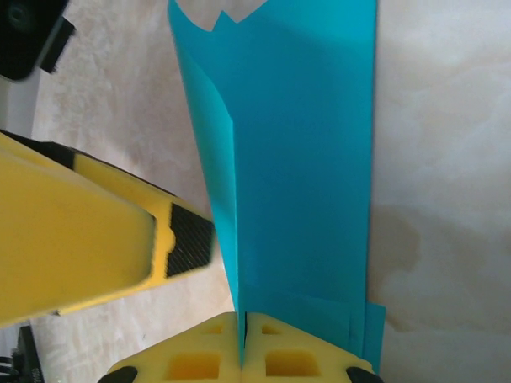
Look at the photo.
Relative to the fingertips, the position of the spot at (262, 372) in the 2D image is lower.
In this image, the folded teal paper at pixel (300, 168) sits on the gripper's right.
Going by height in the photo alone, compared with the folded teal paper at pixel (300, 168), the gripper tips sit lower.
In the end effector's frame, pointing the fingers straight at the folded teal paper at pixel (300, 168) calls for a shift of 18 millimeters right and 38 millimeters up.
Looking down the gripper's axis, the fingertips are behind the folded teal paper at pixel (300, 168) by 28 millimeters.
